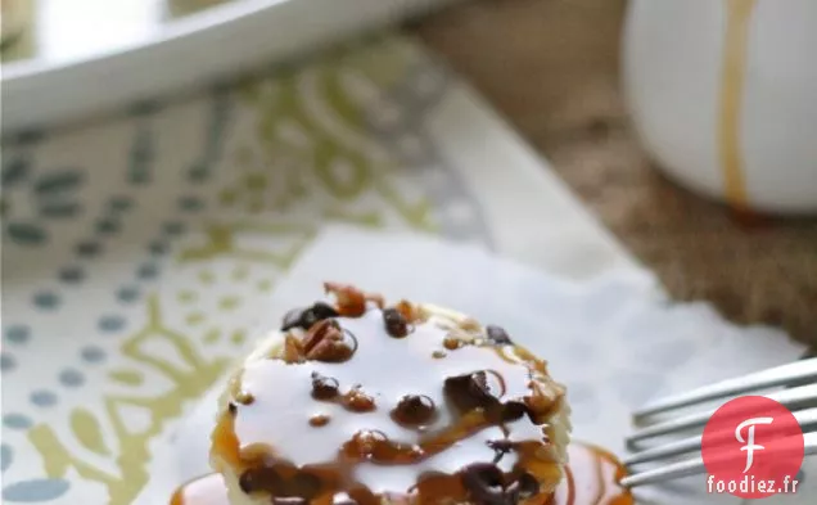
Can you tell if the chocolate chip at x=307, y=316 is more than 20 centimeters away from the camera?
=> Yes.
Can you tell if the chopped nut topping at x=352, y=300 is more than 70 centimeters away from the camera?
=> No.
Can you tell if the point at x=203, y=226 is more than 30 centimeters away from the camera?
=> Yes.
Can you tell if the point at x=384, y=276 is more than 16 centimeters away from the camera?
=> Yes.
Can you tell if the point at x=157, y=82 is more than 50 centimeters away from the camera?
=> No.
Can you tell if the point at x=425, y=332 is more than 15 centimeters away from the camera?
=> Yes.
